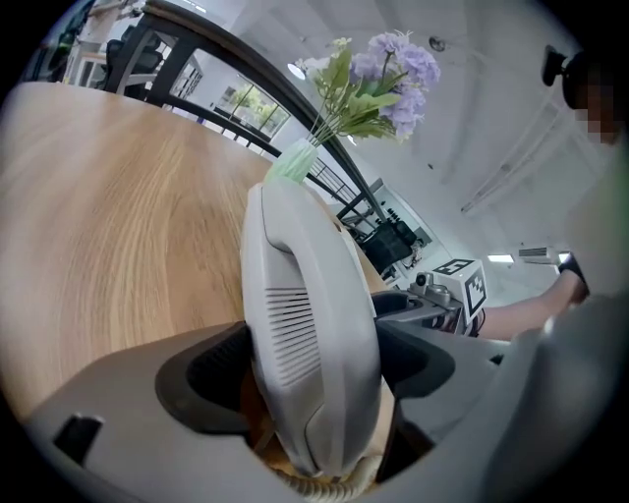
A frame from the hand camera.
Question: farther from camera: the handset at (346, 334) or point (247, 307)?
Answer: point (247, 307)

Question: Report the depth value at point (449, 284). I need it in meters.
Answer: about 0.162 m

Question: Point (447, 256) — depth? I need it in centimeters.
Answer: about 389.6 cm

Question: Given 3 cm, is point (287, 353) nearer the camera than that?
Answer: nope

